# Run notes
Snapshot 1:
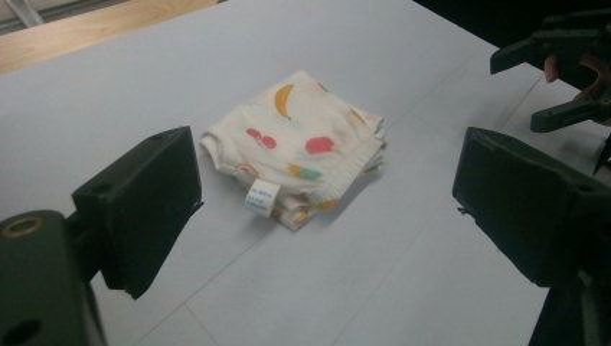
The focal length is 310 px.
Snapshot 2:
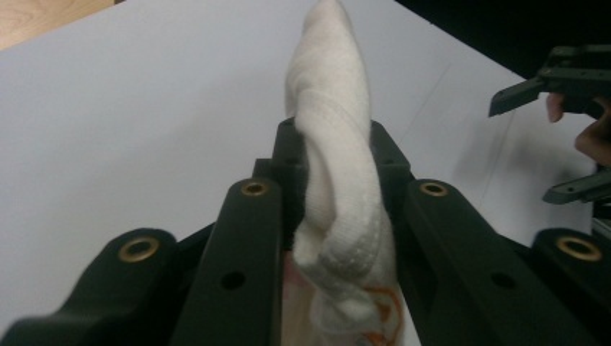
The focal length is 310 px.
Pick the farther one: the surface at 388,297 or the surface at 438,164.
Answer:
The surface at 438,164
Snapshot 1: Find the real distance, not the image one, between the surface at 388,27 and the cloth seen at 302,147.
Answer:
0.29 m
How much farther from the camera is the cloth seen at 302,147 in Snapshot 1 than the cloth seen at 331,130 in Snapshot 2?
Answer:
0.21 m
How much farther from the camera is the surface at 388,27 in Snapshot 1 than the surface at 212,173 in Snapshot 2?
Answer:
0.23 m
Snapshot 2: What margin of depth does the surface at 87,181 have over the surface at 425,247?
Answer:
0.14 m
